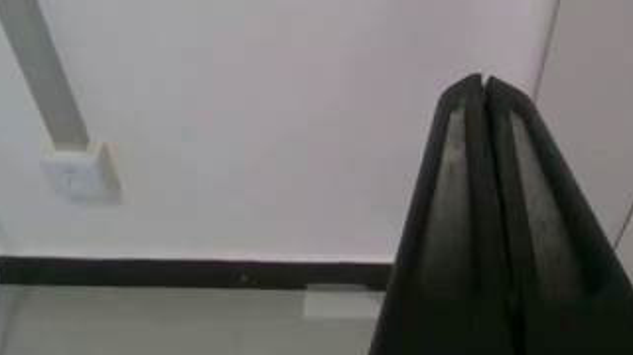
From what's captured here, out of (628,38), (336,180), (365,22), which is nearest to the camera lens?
(628,38)

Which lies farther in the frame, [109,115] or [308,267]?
[308,267]

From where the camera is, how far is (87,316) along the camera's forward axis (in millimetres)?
868

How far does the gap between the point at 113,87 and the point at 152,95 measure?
0.120ft

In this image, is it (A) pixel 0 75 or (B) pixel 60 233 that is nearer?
(A) pixel 0 75

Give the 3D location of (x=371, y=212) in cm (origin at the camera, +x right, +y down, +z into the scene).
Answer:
(6.6, 3.9, 76.4)

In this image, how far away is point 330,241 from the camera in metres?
0.81

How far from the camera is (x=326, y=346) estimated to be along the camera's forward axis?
2.710 feet

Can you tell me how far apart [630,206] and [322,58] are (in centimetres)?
32.7

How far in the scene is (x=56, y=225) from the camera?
819 mm

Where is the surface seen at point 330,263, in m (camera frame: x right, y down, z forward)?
(0.019, 0.107, 0.834)

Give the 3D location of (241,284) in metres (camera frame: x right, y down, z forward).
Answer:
(-0.093, 0.136, 0.870)

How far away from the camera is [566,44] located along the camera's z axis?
1.652ft

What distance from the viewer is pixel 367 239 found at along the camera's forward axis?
2.628 ft

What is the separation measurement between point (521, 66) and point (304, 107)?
0.22m

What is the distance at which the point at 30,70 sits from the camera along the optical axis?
62.7cm

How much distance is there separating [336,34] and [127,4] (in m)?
0.18

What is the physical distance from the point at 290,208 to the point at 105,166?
0.20 meters

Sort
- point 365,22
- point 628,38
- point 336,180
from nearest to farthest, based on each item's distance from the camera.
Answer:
1. point 628,38
2. point 365,22
3. point 336,180

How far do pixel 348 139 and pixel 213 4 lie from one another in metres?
0.20

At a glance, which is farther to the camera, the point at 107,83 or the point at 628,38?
the point at 107,83

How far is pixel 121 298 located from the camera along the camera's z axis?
88.0 centimetres

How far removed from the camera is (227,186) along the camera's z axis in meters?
0.75
